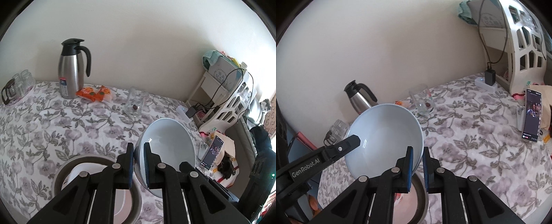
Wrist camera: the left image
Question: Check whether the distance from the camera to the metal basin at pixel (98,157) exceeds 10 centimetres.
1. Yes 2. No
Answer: 1. Yes

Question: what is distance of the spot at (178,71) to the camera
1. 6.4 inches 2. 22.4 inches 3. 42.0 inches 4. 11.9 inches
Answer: 2. 22.4 inches

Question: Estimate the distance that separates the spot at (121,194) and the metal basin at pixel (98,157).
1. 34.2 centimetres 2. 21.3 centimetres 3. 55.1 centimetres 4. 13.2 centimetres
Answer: 4. 13.2 centimetres

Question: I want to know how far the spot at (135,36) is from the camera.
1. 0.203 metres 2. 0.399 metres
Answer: 2. 0.399 metres

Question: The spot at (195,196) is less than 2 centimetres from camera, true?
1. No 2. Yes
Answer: 1. No

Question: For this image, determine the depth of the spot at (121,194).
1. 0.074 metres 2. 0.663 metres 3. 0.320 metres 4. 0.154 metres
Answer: 4. 0.154 metres

